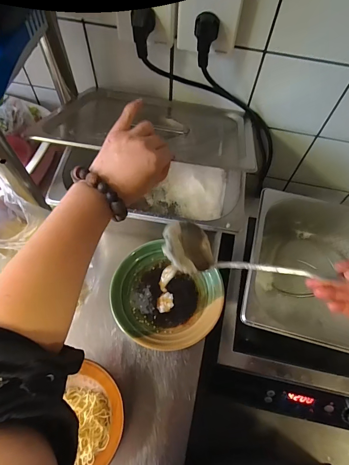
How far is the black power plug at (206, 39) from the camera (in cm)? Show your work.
Endpoints: (210, 12), (201, 69)
True span: about 8.5 cm
Span in pixels = sqrt((210 - 201)^2 + (69 - 12)^2) = 58 px
Focal length: about 310 px
Depth = focal length * true span / span in pixels = 310 * 8.5 / 58 = 45.4 cm
